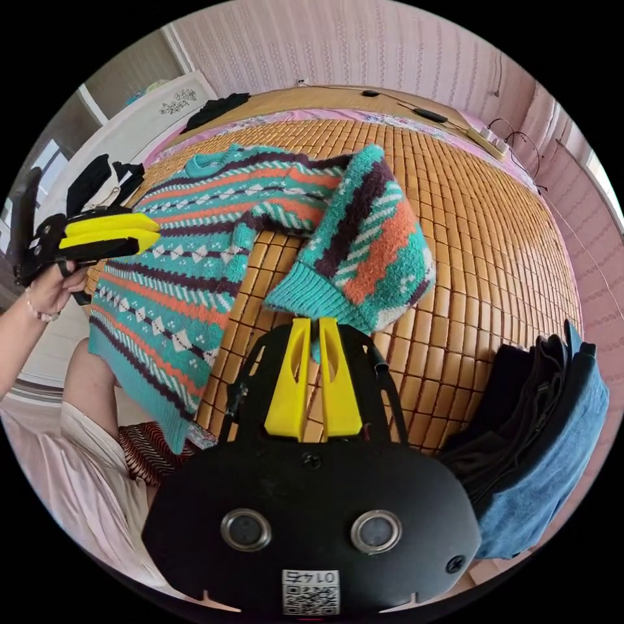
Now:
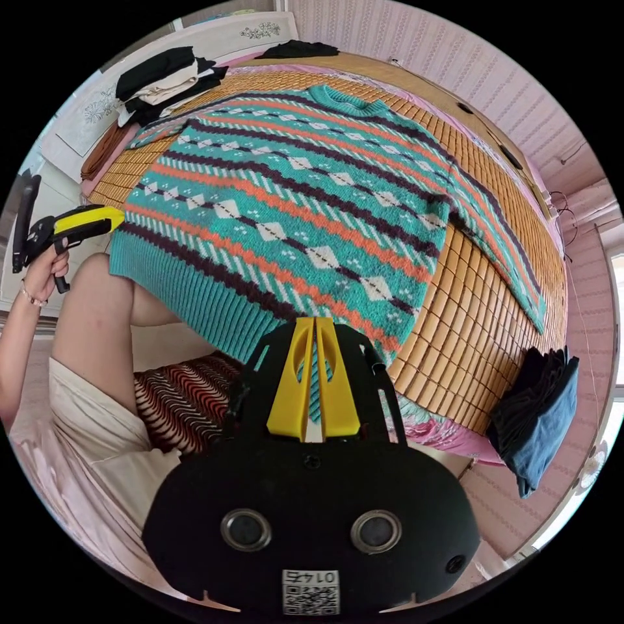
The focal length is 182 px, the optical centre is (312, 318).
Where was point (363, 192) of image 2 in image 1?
[185, 258]
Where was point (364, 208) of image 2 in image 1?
[182, 273]
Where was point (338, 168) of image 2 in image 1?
[176, 243]
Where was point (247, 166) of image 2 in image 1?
[132, 269]
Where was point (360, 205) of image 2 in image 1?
[180, 271]
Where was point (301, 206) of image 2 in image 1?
[152, 289]
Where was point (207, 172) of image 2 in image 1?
[122, 276]
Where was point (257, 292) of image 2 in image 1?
[133, 357]
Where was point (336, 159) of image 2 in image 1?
[178, 235]
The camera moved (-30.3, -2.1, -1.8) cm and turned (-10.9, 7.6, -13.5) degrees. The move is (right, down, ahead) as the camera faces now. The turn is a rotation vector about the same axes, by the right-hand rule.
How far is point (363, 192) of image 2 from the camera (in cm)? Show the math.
In image 1: (185, 258)
Lens distortion: too large to triangulate
Depth by eye: about 23.2 cm
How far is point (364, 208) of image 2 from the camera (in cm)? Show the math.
In image 1: (182, 273)
Lens distortion: too large to triangulate
Depth by eye: about 22.8 cm
